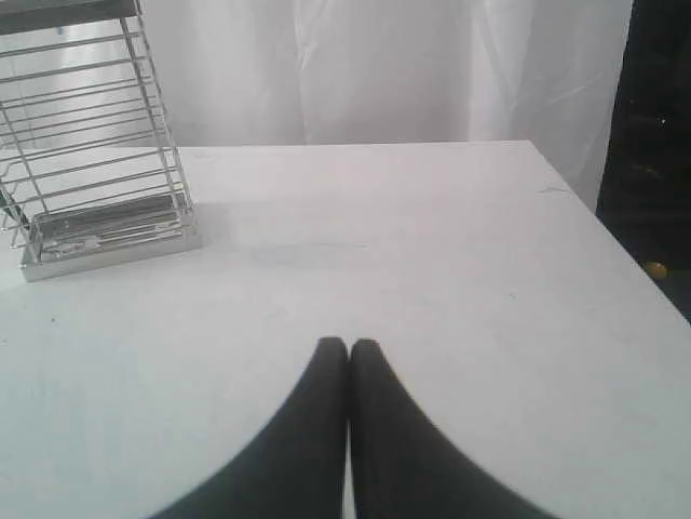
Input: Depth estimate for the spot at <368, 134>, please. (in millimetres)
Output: 780 mm
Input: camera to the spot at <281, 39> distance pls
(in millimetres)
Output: 722 mm
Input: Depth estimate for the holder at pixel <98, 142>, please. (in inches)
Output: 27.4 in
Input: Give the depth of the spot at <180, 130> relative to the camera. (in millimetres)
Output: 795 mm
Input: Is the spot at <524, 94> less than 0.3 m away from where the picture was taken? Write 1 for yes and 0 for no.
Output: 0
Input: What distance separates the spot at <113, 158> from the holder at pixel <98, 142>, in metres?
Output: 0.039 m
